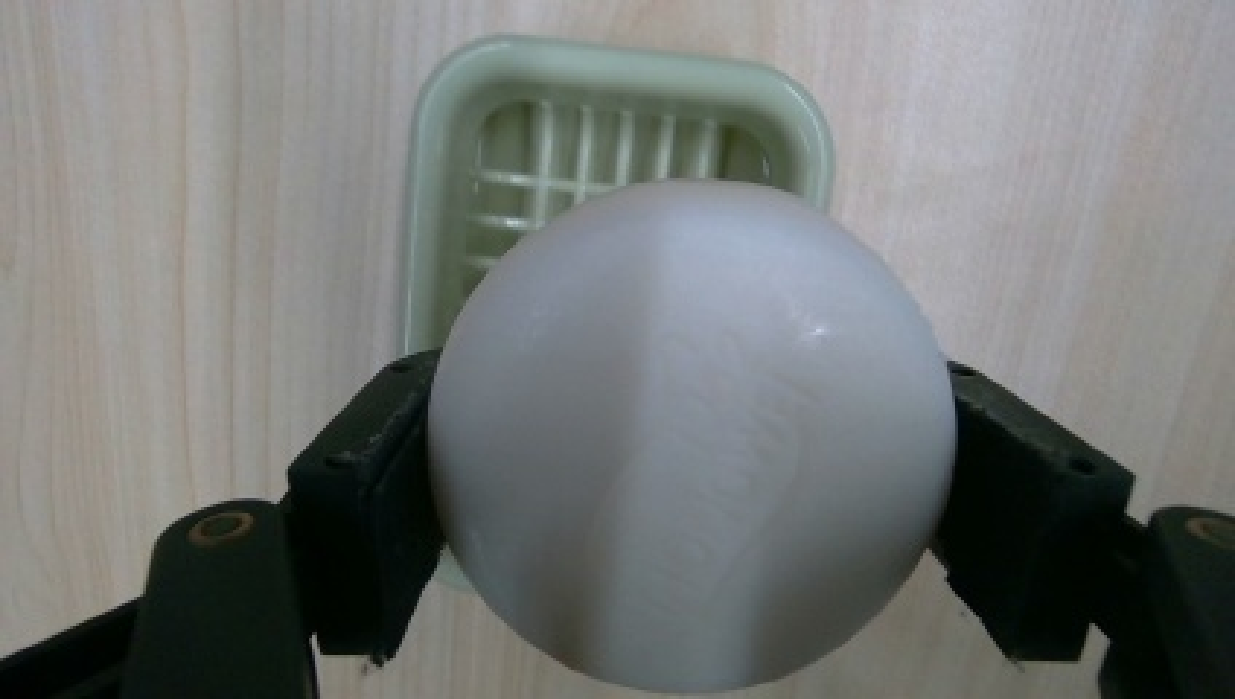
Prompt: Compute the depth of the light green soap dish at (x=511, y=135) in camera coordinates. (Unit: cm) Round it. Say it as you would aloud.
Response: Fourteen centimetres

